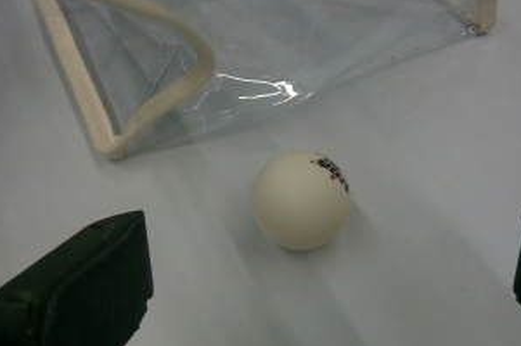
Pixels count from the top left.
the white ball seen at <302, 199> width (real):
37 millimetres
